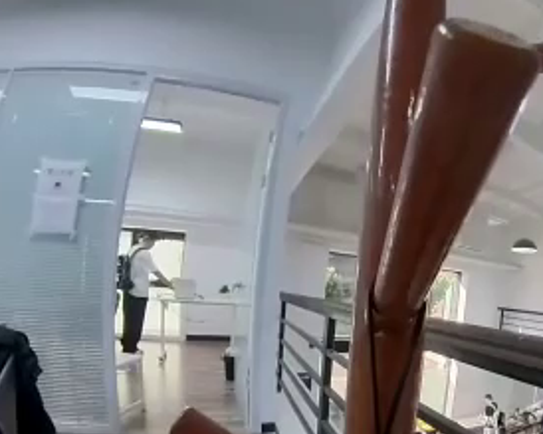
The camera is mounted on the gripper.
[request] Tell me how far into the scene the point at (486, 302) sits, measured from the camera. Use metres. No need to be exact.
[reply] Depth: 4.73 m.
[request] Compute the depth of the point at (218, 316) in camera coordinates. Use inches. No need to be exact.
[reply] Roughly 174 in from the viewpoint.
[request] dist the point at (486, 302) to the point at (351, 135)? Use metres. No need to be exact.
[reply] I get 4.18 m.
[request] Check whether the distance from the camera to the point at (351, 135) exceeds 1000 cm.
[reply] no
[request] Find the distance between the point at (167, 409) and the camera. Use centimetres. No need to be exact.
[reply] It's roughly 226 cm from the lens.
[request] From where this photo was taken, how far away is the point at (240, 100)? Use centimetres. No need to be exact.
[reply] About 236 cm.
